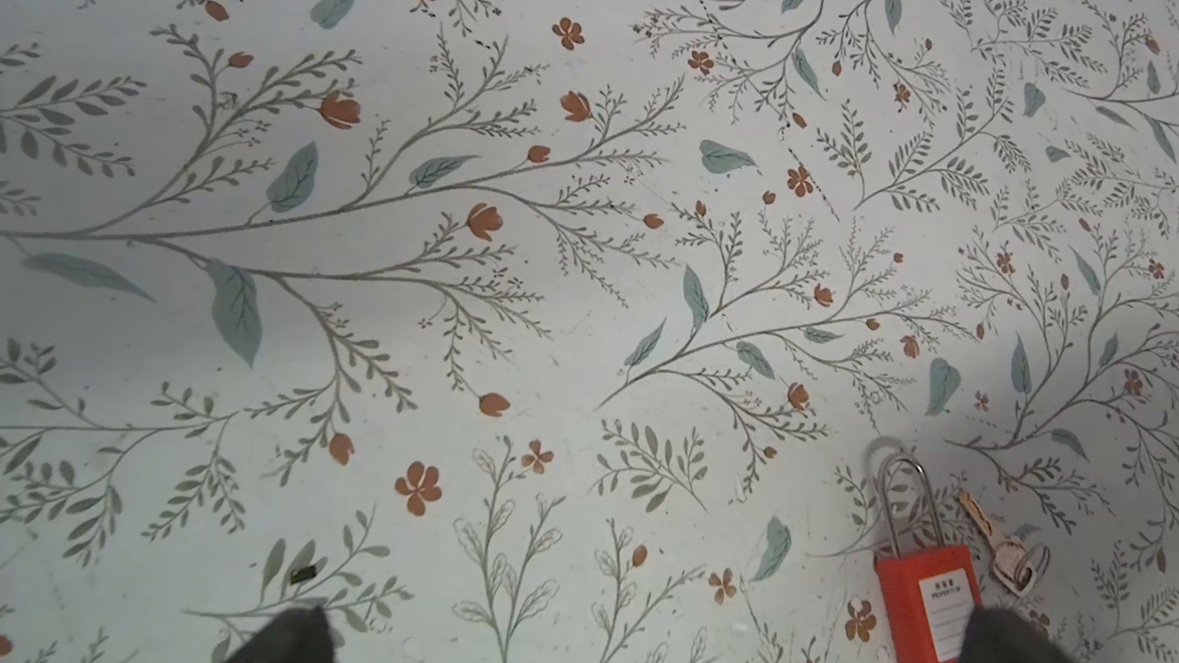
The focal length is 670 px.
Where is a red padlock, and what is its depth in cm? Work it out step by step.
Location: (929, 582)
Edge pixels: (879, 578), (972, 558)
Size in pixels = sqrt((972 - 879)**2 + (578 - 558)**2) = 95 px
Real size ~ 4.4 cm
Distance from the camera = focal length * real size / size in pixels = 670 * 4.4 / 95 = 31.0 cm
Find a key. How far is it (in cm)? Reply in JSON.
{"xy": [1016, 560], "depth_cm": 33.9}
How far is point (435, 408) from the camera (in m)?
0.265
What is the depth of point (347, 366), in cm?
25.9
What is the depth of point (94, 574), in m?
0.213
